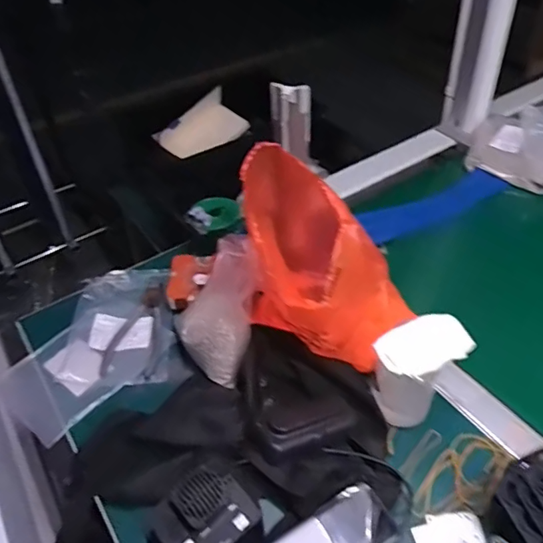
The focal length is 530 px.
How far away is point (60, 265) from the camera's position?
1.531 m

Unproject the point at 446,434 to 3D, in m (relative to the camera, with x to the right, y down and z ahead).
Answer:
(0.183, 0.169, 0.562)

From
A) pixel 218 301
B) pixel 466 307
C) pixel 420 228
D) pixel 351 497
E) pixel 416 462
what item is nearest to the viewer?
pixel 351 497

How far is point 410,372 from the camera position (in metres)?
0.476

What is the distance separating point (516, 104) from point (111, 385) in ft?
3.126

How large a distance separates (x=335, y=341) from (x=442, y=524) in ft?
0.621

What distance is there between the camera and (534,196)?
32.39 inches

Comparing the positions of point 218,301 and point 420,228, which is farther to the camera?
point 420,228

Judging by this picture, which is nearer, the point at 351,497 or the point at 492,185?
the point at 351,497

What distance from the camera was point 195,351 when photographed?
2.004 ft

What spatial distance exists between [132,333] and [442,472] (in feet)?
1.267

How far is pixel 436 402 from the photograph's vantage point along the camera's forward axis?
1.905 ft

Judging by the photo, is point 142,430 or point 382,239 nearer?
point 142,430

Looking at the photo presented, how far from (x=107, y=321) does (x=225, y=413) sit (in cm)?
21.1

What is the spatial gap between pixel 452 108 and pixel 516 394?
55.7 cm

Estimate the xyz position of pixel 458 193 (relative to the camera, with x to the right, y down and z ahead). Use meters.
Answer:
(0.313, -0.130, 0.865)

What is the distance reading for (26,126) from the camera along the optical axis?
1.303 m

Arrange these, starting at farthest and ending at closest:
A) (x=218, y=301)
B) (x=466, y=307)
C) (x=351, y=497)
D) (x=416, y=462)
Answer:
(x=466, y=307) > (x=218, y=301) > (x=416, y=462) > (x=351, y=497)

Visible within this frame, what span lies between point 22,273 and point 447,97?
1.194m

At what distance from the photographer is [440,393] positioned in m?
0.576

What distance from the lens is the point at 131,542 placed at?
19.85 inches

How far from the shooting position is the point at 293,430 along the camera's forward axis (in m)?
0.519

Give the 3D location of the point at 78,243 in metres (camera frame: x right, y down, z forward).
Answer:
(-0.538, -0.080, 1.506)
